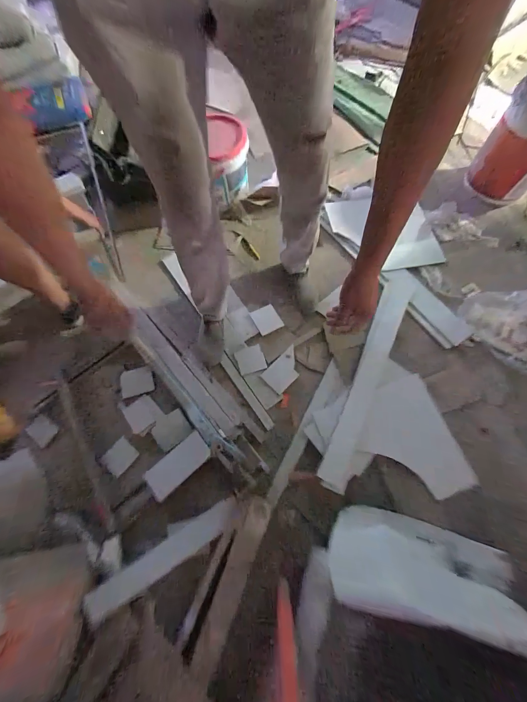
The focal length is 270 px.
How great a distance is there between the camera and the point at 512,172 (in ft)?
3.684

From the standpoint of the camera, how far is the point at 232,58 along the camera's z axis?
1.546 ft

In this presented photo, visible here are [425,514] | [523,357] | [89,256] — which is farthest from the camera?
[89,256]

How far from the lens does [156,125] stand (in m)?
0.473

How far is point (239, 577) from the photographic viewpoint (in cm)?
72.2

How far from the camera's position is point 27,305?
3.510 feet

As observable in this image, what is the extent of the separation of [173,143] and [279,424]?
799 mm

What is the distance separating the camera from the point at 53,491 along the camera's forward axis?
2.825ft

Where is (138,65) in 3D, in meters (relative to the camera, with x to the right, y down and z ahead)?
(-0.196, -0.448, 0.422)

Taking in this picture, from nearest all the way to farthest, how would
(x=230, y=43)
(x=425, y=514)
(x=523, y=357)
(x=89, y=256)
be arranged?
(x=230, y=43), (x=425, y=514), (x=523, y=357), (x=89, y=256)

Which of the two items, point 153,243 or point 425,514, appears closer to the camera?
point 425,514

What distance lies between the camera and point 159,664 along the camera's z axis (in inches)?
25.96

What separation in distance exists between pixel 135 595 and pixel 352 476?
0.708m

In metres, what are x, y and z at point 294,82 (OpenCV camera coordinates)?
(0.060, -0.515, 0.516)

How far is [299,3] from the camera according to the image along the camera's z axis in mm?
450

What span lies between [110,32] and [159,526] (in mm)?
1116

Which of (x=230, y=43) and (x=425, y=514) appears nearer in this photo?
(x=230, y=43)

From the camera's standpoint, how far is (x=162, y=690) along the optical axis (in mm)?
624

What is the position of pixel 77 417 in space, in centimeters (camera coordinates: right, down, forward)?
(-66.7, 23.8, 96.9)

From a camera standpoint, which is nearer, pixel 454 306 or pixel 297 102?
pixel 297 102

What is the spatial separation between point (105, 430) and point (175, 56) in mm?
1022

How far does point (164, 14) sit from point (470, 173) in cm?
141.5

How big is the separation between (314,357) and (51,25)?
8.229 feet
